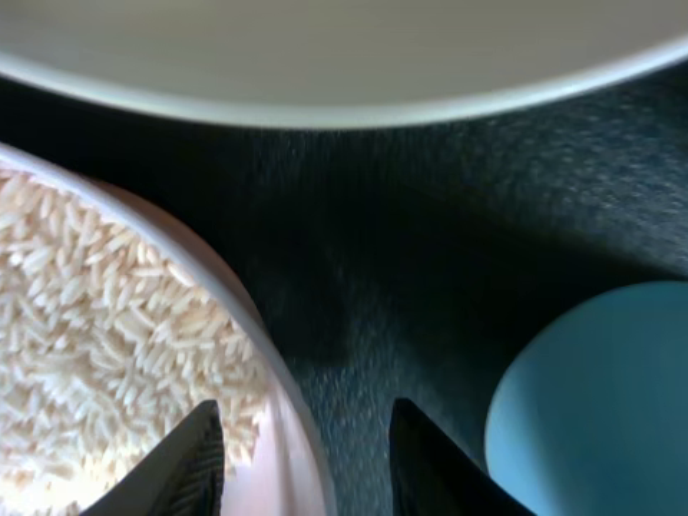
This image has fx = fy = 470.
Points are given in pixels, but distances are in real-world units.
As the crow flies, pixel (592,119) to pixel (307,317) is 7.5 cm.
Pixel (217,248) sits 10.2 cm from the camera.
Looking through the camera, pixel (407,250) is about 10.6 cm away.
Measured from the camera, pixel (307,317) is 10.8 cm away.
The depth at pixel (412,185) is 10.2 cm.
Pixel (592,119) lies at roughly 10.1 cm from the camera.
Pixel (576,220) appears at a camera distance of 10.7 cm.
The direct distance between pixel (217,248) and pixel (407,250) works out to 4.3 cm.
